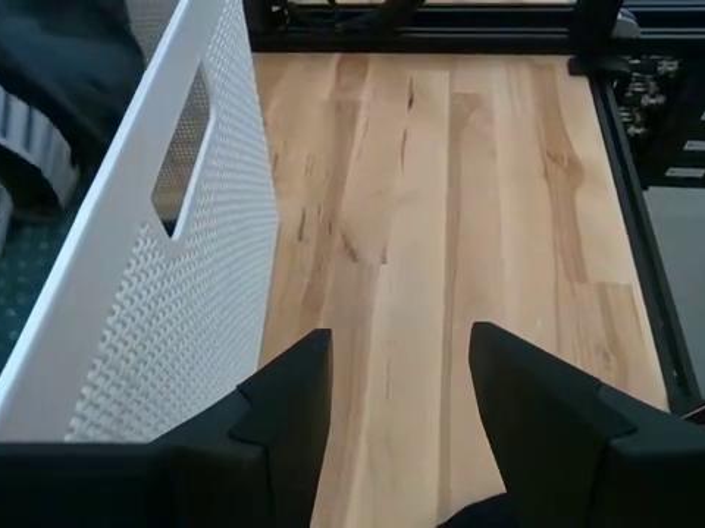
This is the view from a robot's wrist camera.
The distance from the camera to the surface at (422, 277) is 37 centimeters.
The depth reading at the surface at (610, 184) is 40 centimeters.
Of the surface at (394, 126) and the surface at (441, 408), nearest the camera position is the surface at (441, 408).
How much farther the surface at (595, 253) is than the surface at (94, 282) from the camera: 24 centimeters.
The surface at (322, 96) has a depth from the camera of 51 centimeters.
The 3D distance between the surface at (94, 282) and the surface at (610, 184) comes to 41 centimeters.
